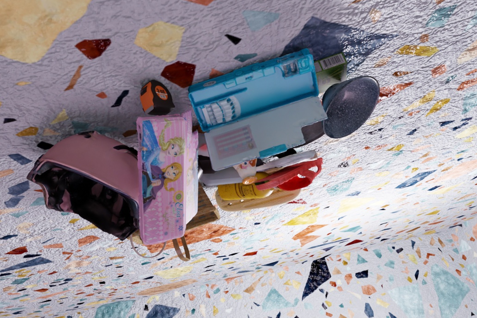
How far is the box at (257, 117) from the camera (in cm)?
77.7
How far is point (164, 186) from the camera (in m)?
0.73
